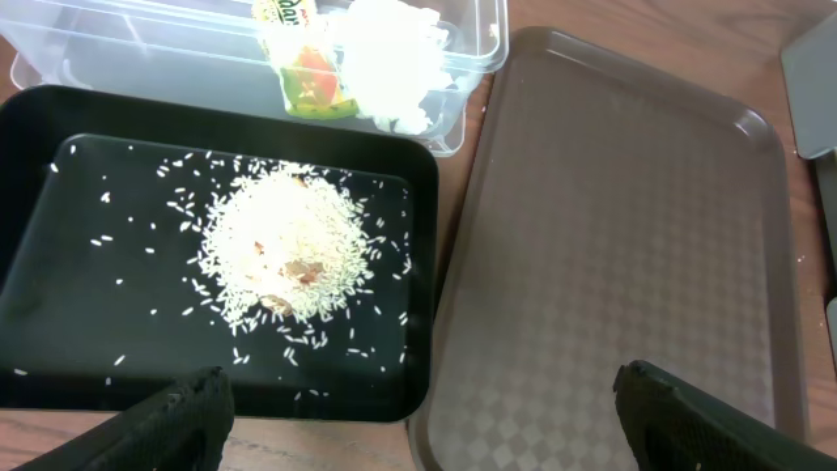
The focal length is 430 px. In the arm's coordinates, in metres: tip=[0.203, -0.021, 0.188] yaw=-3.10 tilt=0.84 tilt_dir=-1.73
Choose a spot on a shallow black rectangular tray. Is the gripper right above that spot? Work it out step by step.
Shallow black rectangular tray: at (76, 321)
Where the gripper would land: (352, 393)
Error right in the image ≈ -0.171 m
Error up in the image ≈ 0.038 m
Image right, in the arm's axes = (cos(yaw), sin(yaw)) = (cos(-3.10), sin(-3.10)) = (-0.999, -0.042)
Image up, in the arm's axes = (-sin(yaw), cos(yaw)) = (0.042, -0.999)
Move = error right * image right + error up * image up = -0.171 * (-0.999, -0.042) + 0.038 * (0.042, -0.999) = (0.172, -0.031) m
Goal = tip + move = (0.203, -0.021) + (0.172, -0.031) = (0.375, -0.052) m
Length of the move = sqrt(0.172^2 + (-0.031)^2) = 0.175 m
Lined up (within 0.02 m)? 0.175 >= 0.02, so no
